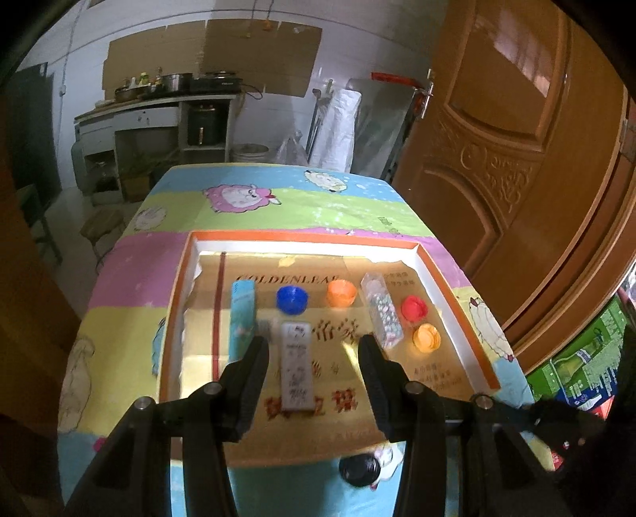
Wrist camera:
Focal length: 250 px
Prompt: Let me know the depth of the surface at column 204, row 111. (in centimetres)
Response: 115.1cm

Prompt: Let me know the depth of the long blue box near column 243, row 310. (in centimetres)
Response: 20.3cm

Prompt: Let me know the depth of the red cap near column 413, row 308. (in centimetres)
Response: 25.3cm

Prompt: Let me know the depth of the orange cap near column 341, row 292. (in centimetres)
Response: 24.5cm

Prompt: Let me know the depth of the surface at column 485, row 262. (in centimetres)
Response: 56.0cm

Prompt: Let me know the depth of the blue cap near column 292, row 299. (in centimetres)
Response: 22.4cm

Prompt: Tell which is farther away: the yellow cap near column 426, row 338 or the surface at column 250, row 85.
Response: The surface at column 250, row 85

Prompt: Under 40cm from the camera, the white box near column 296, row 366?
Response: Yes

